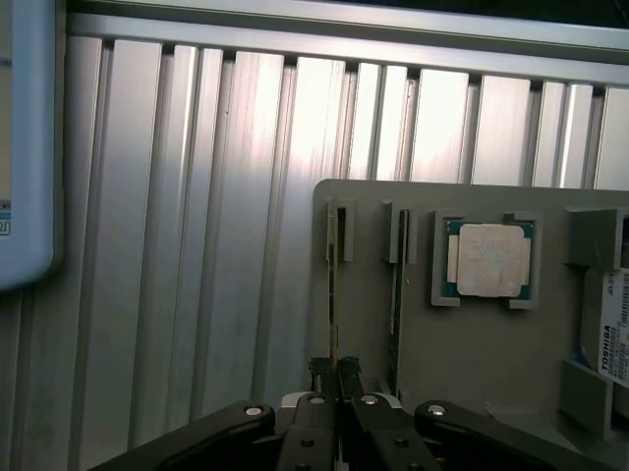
Could you estimate how far the hard drive seen at <611, 339> is from the camera? Reply in plain English. Answer: Depth: 20.9 cm.
Checking: how far is the spot at pixel <357, 398> from my camera right now? Reply in plain English. Answer: It's roughly 10.8 cm from the lens.
Compute the depth of the spot at pixel <115, 294> in camera coordinates. Reply in plain English. Answer: That's 25.1 cm.
